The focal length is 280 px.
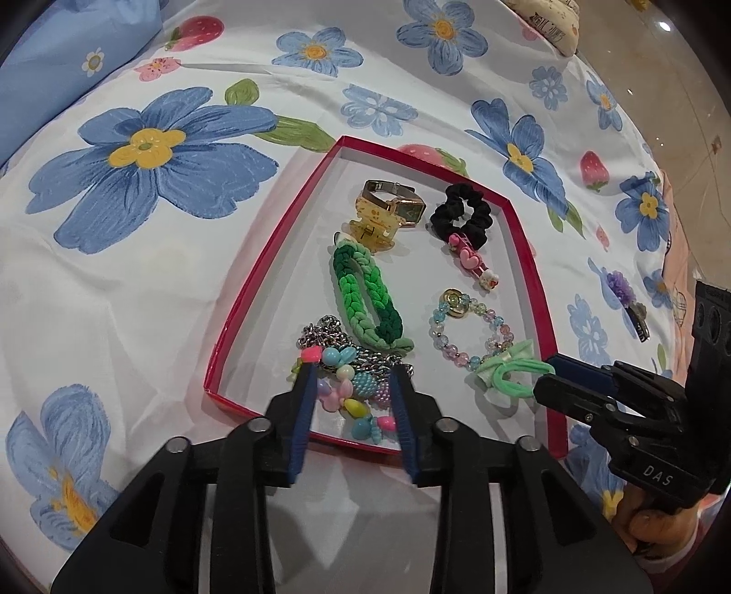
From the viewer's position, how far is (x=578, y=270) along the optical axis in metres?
0.318

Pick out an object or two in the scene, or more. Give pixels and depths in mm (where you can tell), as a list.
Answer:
- braided green band [366, 293]
- purple hair clip [626, 297]
- shallow red-rimmed tray [270, 256]: 162 mm
- colourful bead bracelet [347, 389]
- gold watch [398, 206]: 230 mm
- black scrunchie [462, 220]: 267 mm

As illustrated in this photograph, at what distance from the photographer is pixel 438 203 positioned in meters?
0.280

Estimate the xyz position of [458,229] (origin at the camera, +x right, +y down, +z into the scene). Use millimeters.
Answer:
(98, -66, 242)

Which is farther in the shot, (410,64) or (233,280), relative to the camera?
(410,64)

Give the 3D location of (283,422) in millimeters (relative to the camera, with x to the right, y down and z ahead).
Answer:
(-22, 38, 81)

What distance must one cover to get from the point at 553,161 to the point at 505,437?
63.9 cm

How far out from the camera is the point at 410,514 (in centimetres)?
10.8

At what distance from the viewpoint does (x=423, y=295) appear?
0.665ft

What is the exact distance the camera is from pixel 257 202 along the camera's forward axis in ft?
0.665

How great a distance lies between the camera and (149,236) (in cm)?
15.3

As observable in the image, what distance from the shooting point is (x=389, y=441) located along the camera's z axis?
0.134m

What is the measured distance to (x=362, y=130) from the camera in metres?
0.329

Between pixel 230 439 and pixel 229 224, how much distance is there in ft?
0.516

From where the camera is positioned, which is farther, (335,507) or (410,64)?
(410,64)

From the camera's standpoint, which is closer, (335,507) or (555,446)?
(335,507)

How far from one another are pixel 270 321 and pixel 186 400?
66 millimetres

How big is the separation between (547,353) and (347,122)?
0.353 m
